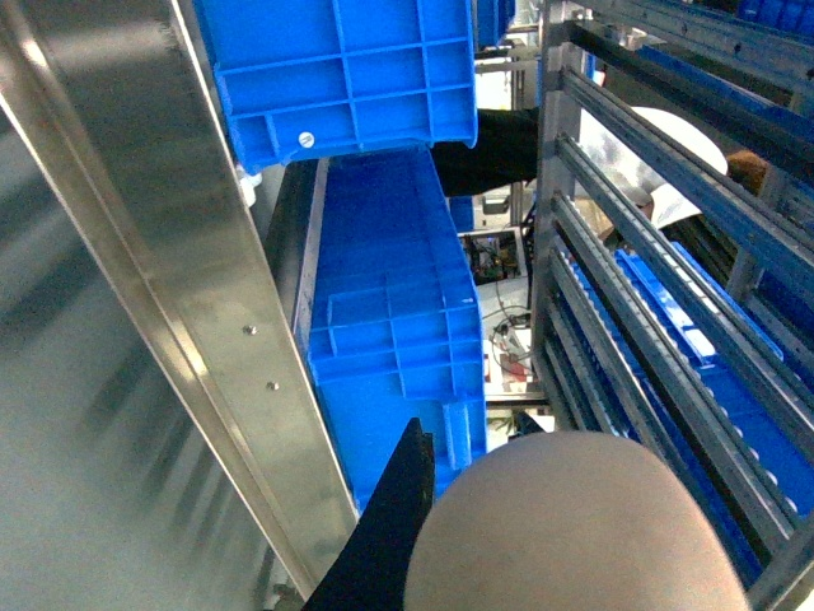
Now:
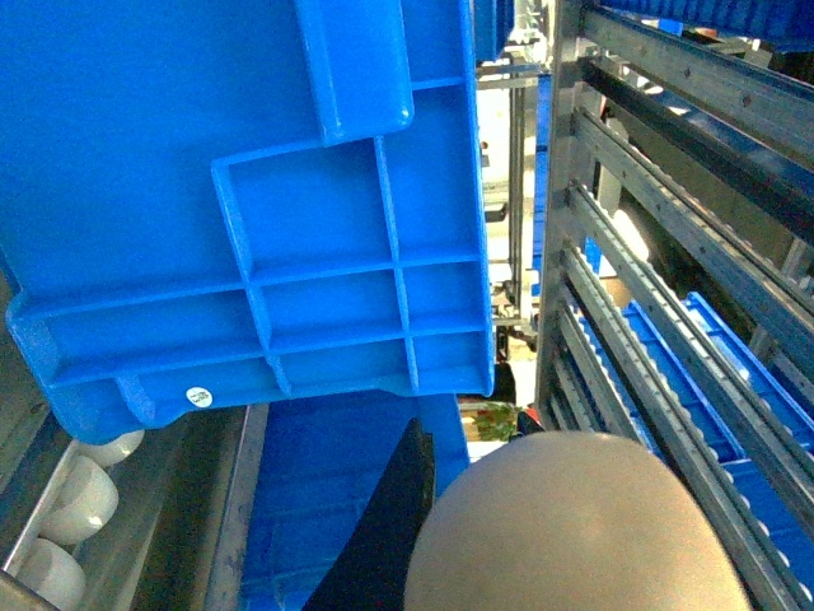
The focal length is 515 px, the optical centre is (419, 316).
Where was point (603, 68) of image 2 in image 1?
[587, 28]
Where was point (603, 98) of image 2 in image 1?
[588, 56]
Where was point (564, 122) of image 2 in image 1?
[552, 78]
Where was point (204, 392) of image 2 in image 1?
[309, 136]
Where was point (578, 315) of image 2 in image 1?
[567, 258]
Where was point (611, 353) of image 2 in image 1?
[592, 278]
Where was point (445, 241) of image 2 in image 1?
[451, 32]
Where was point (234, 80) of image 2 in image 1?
out of view
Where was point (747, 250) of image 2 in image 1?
[692, 154]
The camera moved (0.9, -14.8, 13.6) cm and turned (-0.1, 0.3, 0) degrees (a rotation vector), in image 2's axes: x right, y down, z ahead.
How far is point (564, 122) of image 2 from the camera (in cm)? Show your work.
In image 1: (552, 78)
Lens distortion: small
Without the rotation = (552, 78) rotated by (0.1, -0.3, 0) degrees = (549, 77)
Shift in y = 77 - 122 = -45 px
Pixels from centre = 77 - 316 = -239 px
Depth = (focal length * move down - pixels from centre * move ahead) / shift = (515 * (-14.8) - (-239) * 13.6) / (-45) = (-7622 - (-3250.4)) / (-45) = -4371.6 / (-45) = 97.1 cm
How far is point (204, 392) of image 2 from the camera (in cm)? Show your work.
In image 1: (309, 136)
Lens distortion: small
Without the rotation = (309, 136) rotated by (0.1, -0.3, 0) degrees = (306, 135)
Shift in y = 135 - 392 = -257 px
Pixels from centre = 135 - 316 = -181 px
Depth = (focal length * move down - pixels from centre * move ahead) / shift = (515 * (-14.8) - (-181) * 13.6) / (-257) = (-7622 - (-2461.6)) / (-257) = -5160.4 / (-257) = 20.1 cm
